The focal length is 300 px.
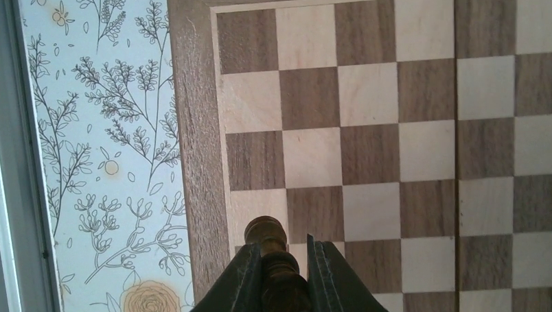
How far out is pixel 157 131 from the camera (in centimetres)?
18.3

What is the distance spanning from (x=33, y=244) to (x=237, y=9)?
0.196 meters

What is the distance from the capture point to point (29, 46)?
182 millimetres

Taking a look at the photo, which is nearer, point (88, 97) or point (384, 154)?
point (384, 154)

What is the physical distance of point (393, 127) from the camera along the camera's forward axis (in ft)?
0.489

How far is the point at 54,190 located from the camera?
191 mm

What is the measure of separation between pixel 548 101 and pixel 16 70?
0.987 ft

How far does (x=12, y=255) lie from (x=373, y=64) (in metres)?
0.249

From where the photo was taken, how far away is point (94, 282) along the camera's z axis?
195mm

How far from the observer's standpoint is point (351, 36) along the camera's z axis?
14.6 cm

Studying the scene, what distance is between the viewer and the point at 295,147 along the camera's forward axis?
0.504 feet

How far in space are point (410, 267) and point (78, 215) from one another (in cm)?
20.4

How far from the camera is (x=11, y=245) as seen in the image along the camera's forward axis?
0.191 meters

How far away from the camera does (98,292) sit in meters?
0.196

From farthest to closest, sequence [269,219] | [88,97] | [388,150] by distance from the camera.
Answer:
1. [88,97]
2. [388,150]
3. [269,219]

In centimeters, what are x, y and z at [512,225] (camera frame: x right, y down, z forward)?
(12.5, 3.6, 15.1)

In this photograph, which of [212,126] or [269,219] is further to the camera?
[212,126]

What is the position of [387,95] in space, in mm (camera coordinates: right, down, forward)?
(57, -31, 148)

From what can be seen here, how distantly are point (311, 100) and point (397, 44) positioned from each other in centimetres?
5.1

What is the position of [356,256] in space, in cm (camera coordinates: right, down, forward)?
(4.4, 5.4, 15.7)

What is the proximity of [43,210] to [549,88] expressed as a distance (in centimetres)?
30.0

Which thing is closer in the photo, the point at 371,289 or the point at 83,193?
the point at 371,289

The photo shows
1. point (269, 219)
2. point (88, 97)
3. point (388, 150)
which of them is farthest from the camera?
point (88, 97)
